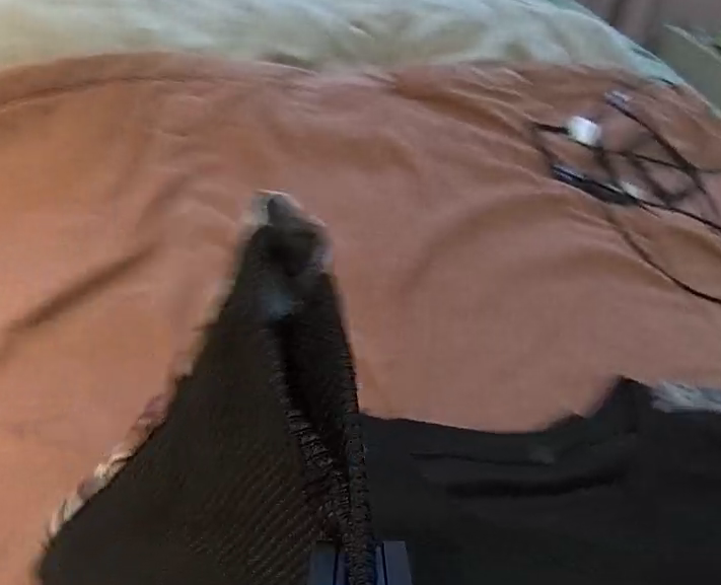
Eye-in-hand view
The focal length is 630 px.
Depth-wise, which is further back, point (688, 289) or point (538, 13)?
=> Point (538, 13)
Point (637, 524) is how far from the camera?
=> About 12.2 inches
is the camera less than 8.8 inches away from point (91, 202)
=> No
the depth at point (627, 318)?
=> About 17.6 inches
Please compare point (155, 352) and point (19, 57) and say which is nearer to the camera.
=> Point (155, 352)
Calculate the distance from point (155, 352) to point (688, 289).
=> About 16.9 inches
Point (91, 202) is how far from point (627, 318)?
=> About 16.9 inches
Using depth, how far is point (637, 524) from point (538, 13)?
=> About 26.8 inches
